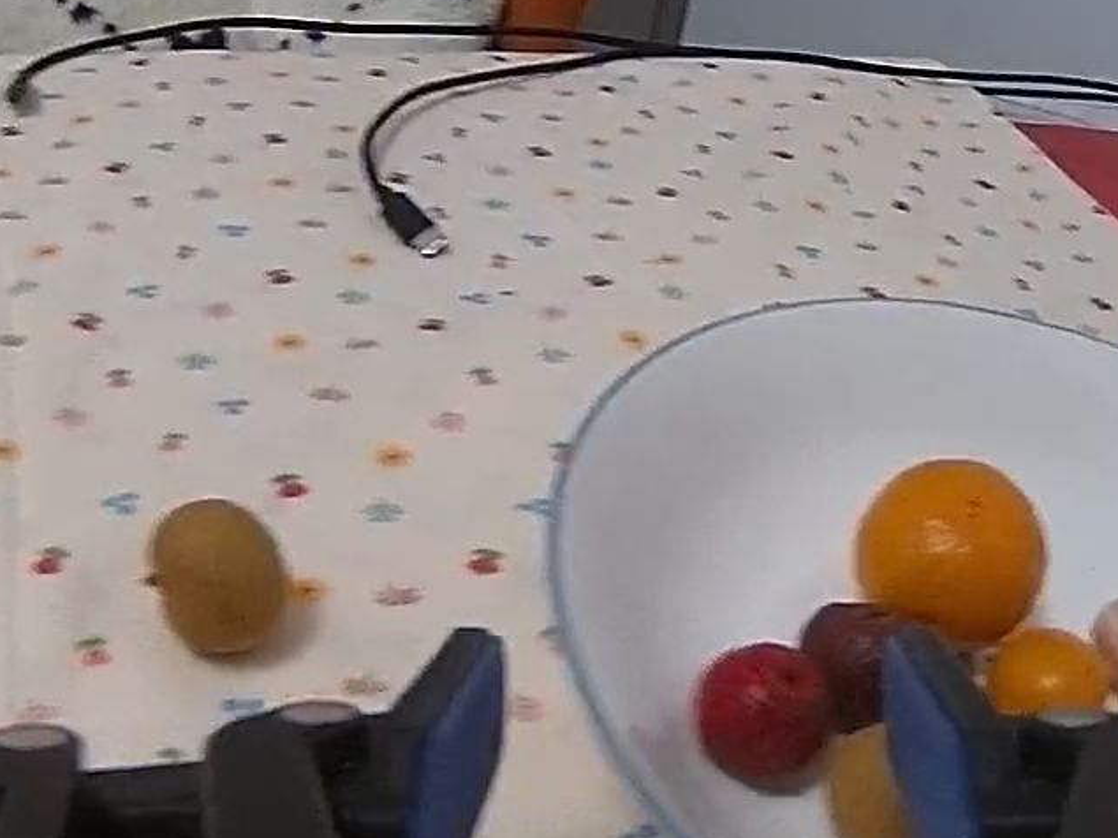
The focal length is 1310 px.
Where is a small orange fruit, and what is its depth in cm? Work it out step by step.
Position in the image: (944, 550)
Edge pixels: (870, 504), (1040, 585)
Apparent size = √((1040 − 870)² + (585 − 504)²) = 188 px
True size ≈ 3.7 cm
Distance from the camera = focal length × true size ÷ apparent size = 1310 × 3.7 ÷ 188 = 25.8 cm
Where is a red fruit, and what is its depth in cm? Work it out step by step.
Position in the image: (759, 699)
Edge pixels: (762, 643), (762, 787)
Apparent size = 787 − 643 = 144 px
True size ≈ 2.5 cm
Distance from the camera = focal length × true size ÷ apparent size = 1310 × 2.5 ÷ 144 = 22.7 cm
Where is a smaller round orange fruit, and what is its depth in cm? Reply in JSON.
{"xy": [1043, 668], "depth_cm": 23.3}
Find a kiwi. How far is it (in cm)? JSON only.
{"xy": [210, 557], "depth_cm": 21.5}
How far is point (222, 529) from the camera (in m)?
0.218
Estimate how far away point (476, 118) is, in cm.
44.7
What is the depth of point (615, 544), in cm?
23.0
